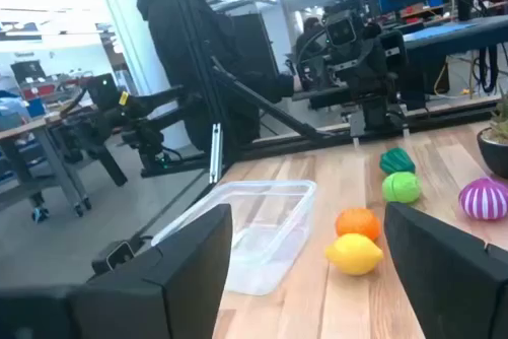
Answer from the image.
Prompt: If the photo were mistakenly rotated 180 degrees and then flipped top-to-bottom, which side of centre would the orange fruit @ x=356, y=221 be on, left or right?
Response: left

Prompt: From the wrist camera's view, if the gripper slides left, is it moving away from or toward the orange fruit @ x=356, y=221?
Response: away from

